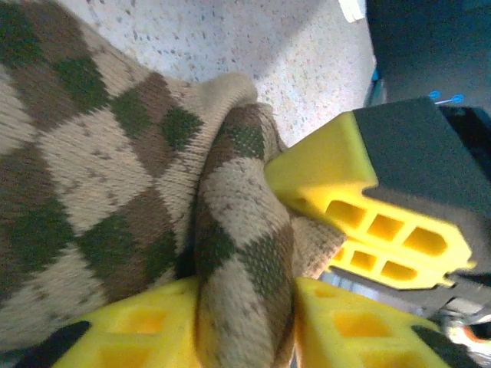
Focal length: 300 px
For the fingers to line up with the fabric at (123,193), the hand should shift 4 cm to the left.
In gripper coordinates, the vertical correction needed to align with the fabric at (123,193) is 3 cm up.
